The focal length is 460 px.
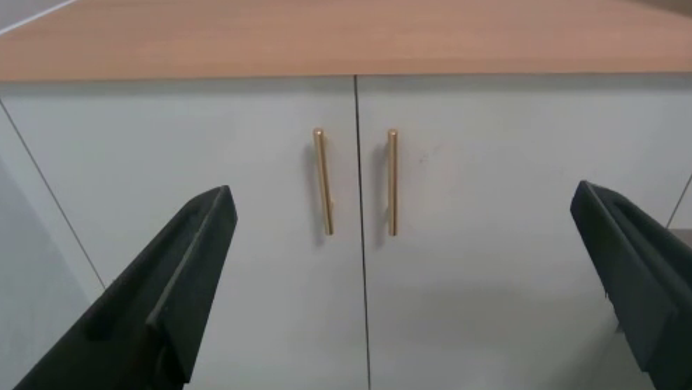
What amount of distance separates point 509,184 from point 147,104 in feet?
1.419

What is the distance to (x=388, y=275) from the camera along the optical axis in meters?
0.671

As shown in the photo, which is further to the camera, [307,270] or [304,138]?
[307,270]

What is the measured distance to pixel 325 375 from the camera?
846 millimetres

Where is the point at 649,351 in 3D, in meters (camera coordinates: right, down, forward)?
(0.062, 0.032, 0.087)

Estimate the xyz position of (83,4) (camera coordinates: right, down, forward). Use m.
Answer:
(-0.394, -0.284, 0.713)

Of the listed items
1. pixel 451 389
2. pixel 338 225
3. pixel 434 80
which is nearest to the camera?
pixel 434 80

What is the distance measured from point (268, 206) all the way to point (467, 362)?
1.569ft

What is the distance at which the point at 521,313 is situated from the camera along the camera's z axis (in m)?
0.711

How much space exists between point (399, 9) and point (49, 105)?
446mm

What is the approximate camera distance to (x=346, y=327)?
75.2 centimetres

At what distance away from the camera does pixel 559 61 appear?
454mm

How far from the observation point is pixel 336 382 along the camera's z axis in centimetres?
86.3

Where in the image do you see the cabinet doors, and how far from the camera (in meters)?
(486, 241), 0.620 meters

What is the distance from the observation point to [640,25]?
539mm

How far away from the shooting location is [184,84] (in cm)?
50.1

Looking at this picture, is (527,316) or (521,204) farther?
(527,316)

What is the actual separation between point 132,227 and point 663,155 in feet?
2.255
